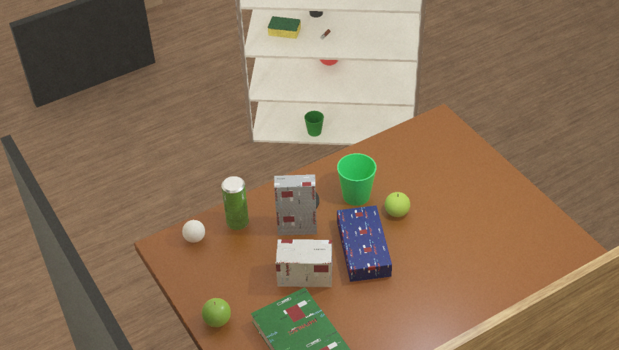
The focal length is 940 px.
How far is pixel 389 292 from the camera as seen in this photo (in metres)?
2.056

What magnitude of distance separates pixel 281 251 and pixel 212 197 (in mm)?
1422

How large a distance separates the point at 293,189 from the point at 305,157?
58.93 inches

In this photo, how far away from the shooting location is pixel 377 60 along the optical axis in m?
3.296

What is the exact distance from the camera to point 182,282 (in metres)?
2.090

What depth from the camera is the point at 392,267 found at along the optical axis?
6.899 ft

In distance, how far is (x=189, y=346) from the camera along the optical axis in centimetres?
297.2

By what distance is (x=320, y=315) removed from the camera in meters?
1.980

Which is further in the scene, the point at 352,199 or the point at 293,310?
the point at 352,199

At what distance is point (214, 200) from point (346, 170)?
1.257 meters

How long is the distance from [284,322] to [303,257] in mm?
148

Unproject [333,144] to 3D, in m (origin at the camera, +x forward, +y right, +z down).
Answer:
(3.604, 0.091, -0.119)

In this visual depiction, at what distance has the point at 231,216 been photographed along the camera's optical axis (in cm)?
215.6

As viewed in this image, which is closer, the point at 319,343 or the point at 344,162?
the point at 319,343

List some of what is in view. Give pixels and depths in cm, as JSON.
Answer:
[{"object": "ball", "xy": [193, 231], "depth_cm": 213.5}]

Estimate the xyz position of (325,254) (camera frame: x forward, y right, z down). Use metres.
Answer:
(2.028, 0.036, 0.173)

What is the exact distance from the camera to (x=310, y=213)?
2.126 metres

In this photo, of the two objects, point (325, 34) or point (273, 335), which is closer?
point (273, 335)
